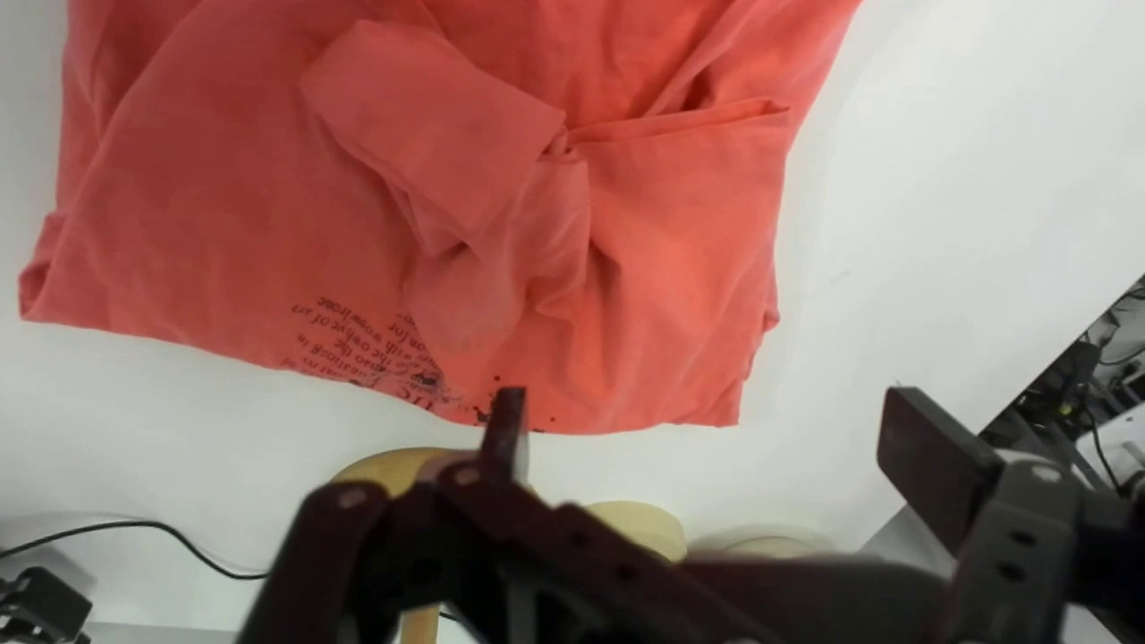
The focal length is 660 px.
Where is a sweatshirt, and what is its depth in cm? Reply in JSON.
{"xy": [573, 358], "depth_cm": 35.4}
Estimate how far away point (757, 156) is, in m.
0.297
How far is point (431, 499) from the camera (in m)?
0.114
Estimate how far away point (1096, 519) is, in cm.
11.0
